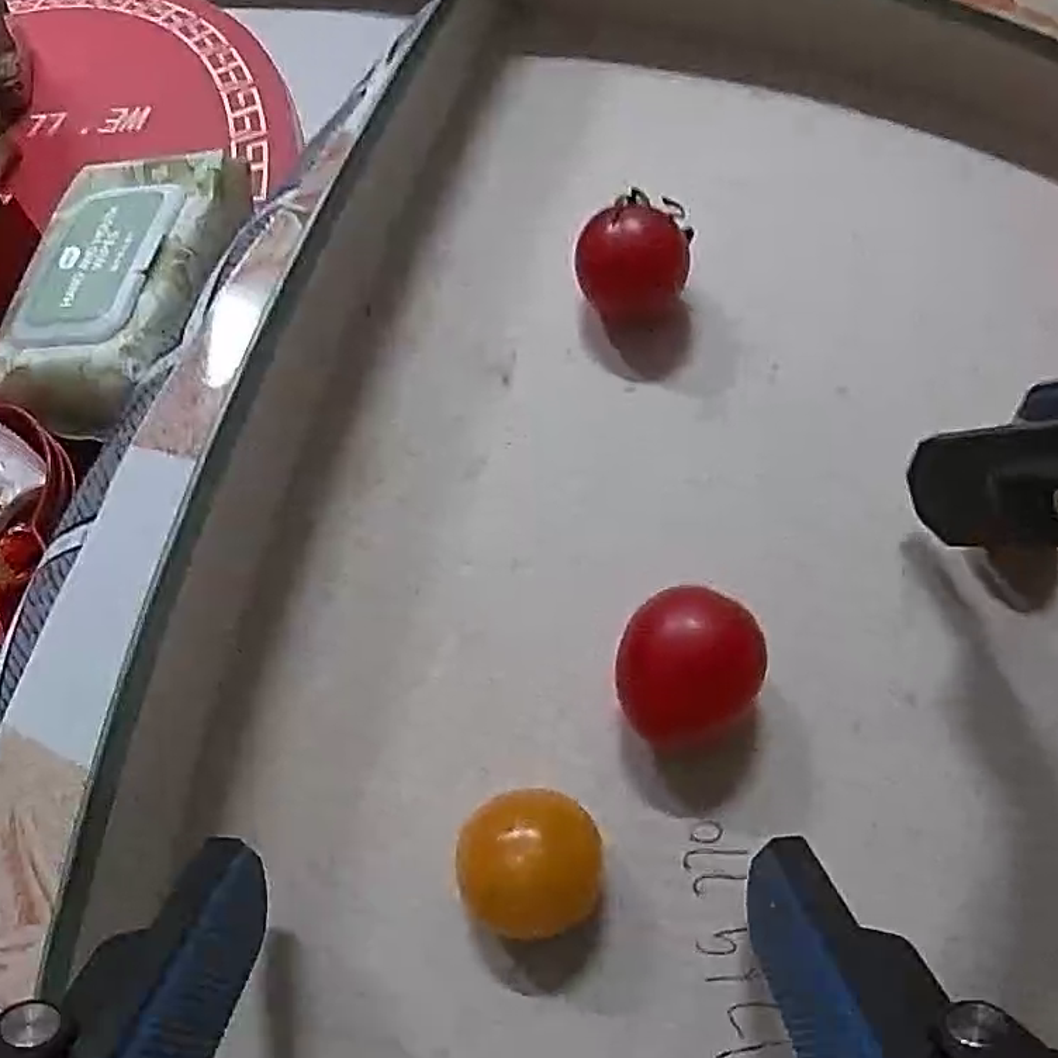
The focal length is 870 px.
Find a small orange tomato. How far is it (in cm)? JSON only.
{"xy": [529, 864], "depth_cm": 11.5}
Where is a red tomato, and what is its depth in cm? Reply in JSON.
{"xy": [691, 664], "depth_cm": 12.1}
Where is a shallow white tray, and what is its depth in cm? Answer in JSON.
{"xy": [839, 87], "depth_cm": 18.6}
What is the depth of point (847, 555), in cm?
14.6
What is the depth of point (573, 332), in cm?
16.2
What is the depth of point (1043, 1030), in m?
0.121
